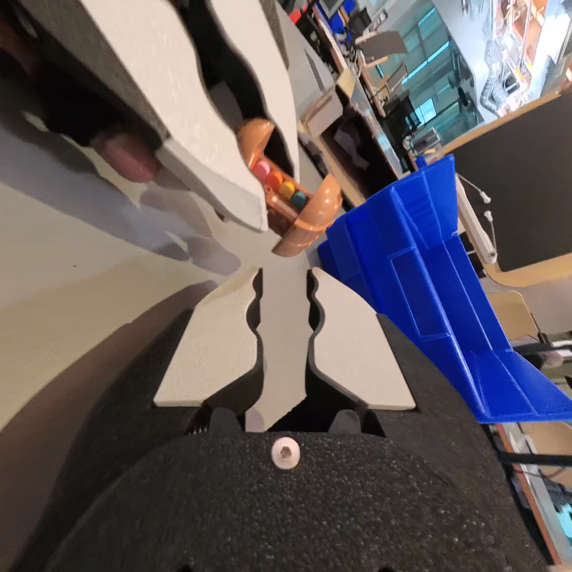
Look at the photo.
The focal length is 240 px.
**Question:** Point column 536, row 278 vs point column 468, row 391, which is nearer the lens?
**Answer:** point column 468, row 391

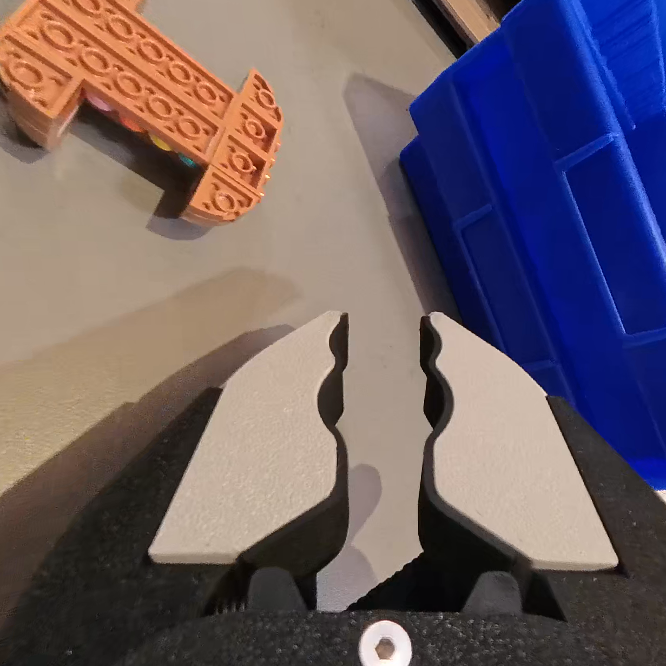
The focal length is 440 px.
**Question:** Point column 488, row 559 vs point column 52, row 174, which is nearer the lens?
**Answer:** point column 488, row 559

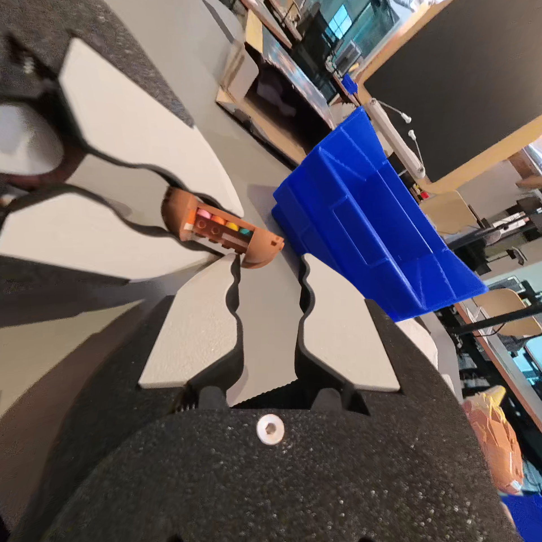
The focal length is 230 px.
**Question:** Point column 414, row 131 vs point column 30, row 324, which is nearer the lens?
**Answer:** point column 30, row 324

